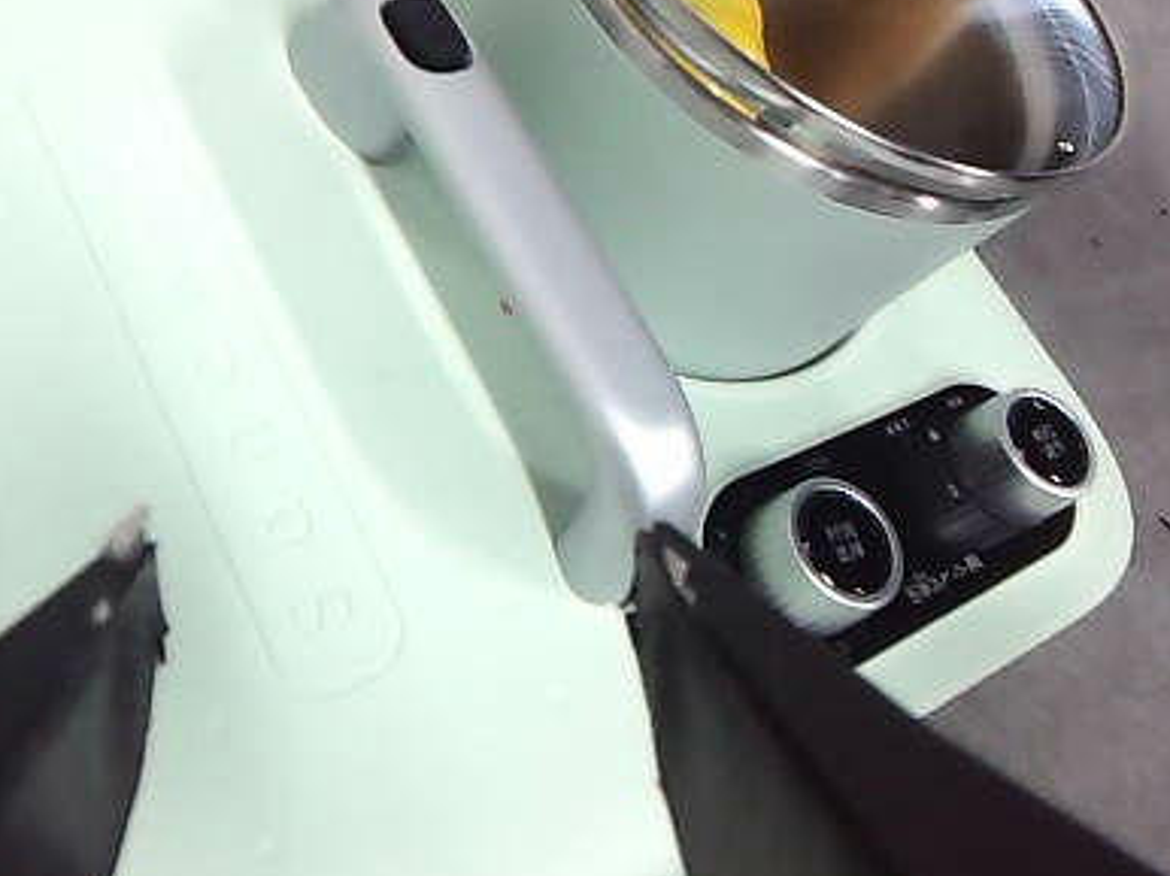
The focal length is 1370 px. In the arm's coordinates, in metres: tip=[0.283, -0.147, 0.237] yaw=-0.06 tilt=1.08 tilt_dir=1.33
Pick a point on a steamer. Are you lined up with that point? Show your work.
Steamer: at (680, 198)
Going straight down, the gripper lands at: (158, 874)
Offset right in the image ≈ 0.098 m
Offset up in the image ≈ 0.143 m
Image right, in the arm's axes = (cos(yaw), sin(yaw)) = (cos(-0.06), sin(-0.06)) = (0.998, -0.060)
Image up, in the arm's axes = (-sin(yaw), cos(yaw)) = (0.060, 0.998)
Move = offset right * image right + offset up * image up = 0.098 * (0.998, -0.060) + 0.143 * (0.060, 0.998) = (0.106, 0.137) m
Goal = tip + move = (0.283, -0.147) + (0.106, 0.137) = (0.389, -0.010) m
Distance to move = sqrt(0.106^2 + 0.137^2) = 0.173 m
Lined up (within 0.02 m)? 0.173 >= 0.02, so no
